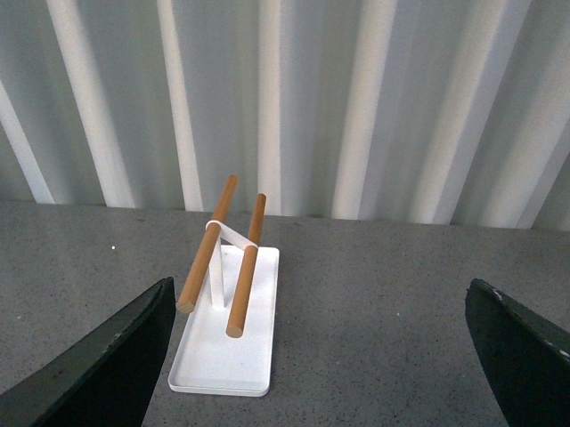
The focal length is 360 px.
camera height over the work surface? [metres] 0.357 m
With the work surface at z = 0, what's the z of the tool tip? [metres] 0.286 m
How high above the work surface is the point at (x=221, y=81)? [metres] 0.240 m
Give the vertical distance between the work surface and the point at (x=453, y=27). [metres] 0.336 m
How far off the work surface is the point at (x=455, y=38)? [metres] 0.321 m
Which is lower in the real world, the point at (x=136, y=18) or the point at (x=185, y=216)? The point at (x=185, y=216)
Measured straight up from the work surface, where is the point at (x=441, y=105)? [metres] 0.221 m
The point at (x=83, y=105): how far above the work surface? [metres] 0.199 m
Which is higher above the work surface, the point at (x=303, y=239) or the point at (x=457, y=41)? The point at (x=457, y=41)
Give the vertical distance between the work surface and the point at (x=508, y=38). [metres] 0.326 m
